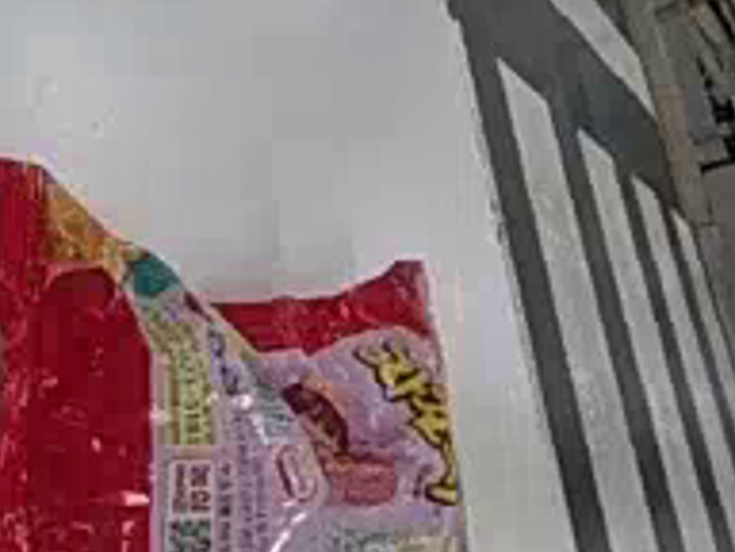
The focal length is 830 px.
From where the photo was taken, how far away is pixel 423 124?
21.83 inches

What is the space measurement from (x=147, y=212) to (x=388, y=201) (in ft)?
0.65

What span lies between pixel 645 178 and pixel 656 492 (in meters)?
2.30

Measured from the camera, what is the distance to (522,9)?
159.21 inches

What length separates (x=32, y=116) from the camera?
0.27 m

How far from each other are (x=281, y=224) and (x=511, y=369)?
240 mm

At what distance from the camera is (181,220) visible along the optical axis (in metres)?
0.33

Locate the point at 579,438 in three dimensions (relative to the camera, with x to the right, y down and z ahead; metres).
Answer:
(0.700, 0.546, 2.994)

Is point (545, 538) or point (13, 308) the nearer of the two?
point (13, 308)

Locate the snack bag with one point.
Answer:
[66, 481]

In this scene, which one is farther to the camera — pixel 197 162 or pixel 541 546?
pixel 541 546

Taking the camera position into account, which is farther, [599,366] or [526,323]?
[599,366]

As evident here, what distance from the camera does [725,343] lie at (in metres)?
6.03

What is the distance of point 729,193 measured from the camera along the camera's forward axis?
6446mm

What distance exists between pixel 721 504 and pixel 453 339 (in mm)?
4510

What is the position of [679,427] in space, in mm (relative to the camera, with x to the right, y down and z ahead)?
(1441, 705, 4232)

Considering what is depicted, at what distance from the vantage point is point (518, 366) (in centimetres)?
57.9

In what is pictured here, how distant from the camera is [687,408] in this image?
4.51 m
